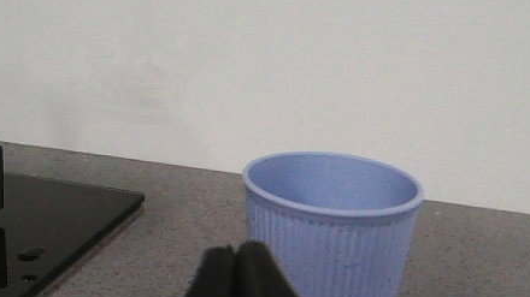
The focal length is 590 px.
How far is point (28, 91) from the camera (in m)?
0.64
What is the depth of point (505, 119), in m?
0.53
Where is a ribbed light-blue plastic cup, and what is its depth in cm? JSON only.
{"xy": [334, 215], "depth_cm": 23.5}
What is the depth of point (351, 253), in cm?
24.1
